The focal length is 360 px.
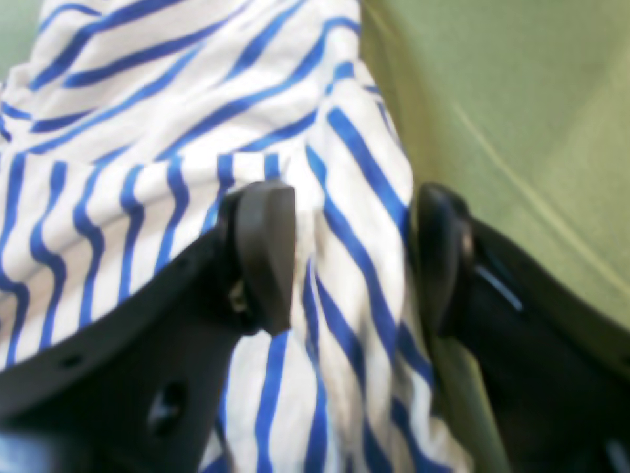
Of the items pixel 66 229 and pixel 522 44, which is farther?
pixel 66 229

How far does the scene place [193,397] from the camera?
79 mm

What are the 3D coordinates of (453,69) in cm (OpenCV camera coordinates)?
(5.4, -6.5, 13.4)

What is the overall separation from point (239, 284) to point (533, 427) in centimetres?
7.0

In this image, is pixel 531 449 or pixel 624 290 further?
pixel 624 290

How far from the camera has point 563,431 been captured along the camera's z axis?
5.7 centimetres

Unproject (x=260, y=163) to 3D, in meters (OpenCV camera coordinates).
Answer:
(-0.020, -0.027, 0.136)

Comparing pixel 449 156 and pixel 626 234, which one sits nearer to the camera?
pixel 626 234

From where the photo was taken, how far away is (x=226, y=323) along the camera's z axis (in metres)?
0.09

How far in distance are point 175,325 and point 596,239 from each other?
120 mm

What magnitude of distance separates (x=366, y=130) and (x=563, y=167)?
2.64 inches

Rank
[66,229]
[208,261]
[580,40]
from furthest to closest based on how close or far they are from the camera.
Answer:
1. [66,229]
2. [580,40]
3. [208,261]

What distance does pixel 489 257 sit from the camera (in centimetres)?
7.7

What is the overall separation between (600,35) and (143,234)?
0.19m

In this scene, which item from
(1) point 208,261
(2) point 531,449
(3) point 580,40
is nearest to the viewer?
(2) point 531,449

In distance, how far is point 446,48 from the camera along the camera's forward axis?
5.39 inches

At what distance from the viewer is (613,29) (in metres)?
0.12

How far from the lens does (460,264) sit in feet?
0.26

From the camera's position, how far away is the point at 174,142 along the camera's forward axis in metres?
0.15

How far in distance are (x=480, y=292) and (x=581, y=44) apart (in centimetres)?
10.7

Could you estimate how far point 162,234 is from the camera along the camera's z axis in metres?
0.15

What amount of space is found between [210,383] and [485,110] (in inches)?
4.89

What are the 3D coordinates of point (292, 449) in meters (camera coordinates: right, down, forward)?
(-0.007, 0.066, 0.112)
